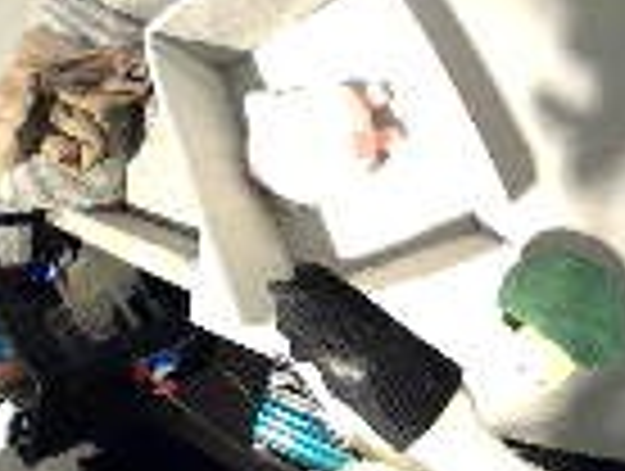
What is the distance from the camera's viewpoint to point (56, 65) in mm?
661

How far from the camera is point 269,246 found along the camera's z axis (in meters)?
0.374

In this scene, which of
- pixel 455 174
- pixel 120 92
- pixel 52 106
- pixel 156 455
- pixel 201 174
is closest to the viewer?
pixel 201 174

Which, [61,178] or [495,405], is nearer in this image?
[495,405]

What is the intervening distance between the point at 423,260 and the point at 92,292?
1225 mm

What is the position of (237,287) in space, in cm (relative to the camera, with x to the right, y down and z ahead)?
(-6.5, 4.7, 29.5)

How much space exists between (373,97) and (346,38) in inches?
3.70

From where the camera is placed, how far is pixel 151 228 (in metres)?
0.868

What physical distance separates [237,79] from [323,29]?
0.429ft

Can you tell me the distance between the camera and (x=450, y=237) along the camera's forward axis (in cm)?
36.7

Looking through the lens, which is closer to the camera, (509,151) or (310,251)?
(509,151)

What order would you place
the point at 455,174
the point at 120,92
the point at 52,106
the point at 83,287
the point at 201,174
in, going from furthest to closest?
the point at 83,287
the point at 120,92
the point at 52,106
the point at 455,174
the point at 201,174

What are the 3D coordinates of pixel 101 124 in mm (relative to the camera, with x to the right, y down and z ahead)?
(-553, -302, 768)

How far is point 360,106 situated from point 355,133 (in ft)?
0.119

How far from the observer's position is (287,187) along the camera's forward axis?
0.344m

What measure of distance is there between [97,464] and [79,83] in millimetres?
1501

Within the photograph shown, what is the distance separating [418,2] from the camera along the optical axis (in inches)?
14.03

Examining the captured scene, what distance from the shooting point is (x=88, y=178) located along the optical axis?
85.5 cm

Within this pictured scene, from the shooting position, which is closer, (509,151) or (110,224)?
(509,151)

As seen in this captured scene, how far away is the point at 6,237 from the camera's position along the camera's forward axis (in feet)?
5.946

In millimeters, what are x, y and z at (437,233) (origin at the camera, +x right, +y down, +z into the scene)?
(136, -2, 372)

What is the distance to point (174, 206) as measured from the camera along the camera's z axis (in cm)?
89.2

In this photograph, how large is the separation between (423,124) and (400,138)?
3.2 cm
